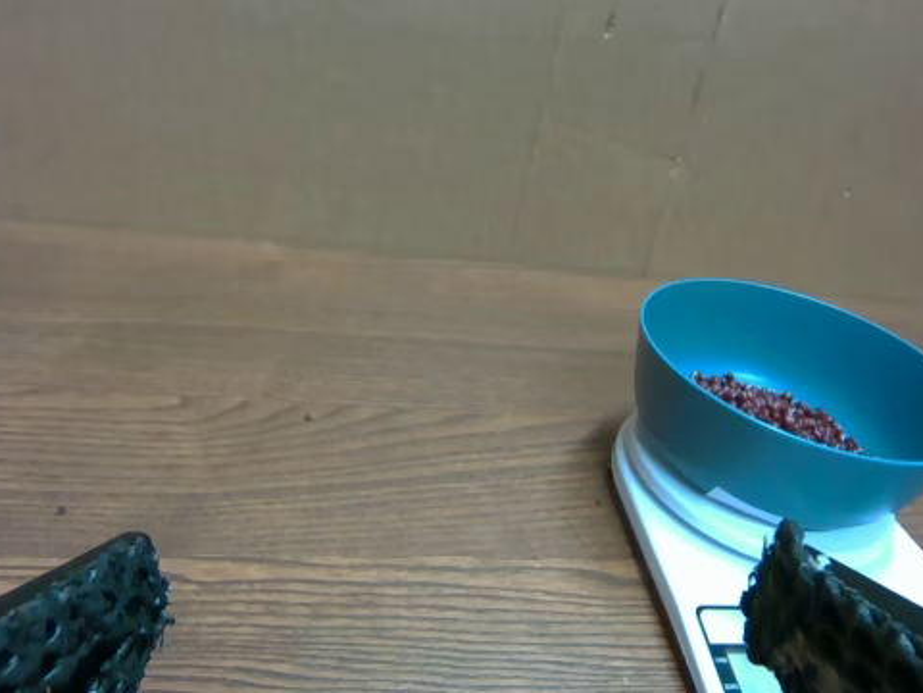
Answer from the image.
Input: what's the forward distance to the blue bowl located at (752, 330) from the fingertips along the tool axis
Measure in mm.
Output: 288 mm.
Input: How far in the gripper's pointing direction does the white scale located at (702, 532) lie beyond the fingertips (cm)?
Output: 16.3 cm.
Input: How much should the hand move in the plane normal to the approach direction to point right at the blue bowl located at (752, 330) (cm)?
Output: Right by 17.7 cm and down by 9.1 cm.
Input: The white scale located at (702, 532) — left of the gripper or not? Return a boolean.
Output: False
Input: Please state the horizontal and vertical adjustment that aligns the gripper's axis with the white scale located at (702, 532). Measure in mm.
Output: Right by 113 mm and down by 142 mm.
